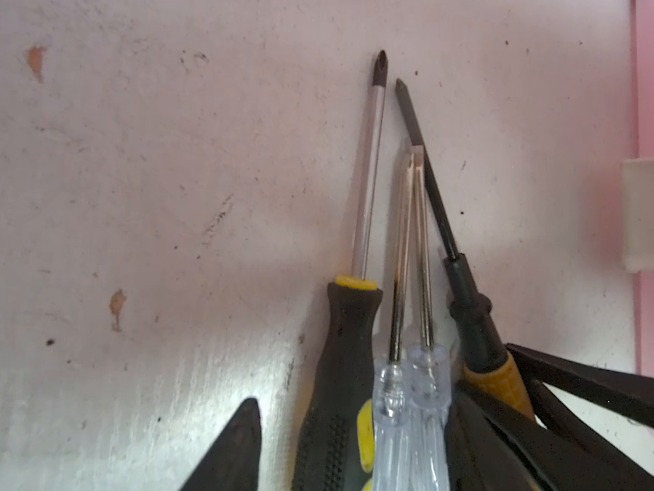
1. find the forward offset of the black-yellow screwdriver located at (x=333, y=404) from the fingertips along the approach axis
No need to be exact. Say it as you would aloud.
two centimetres
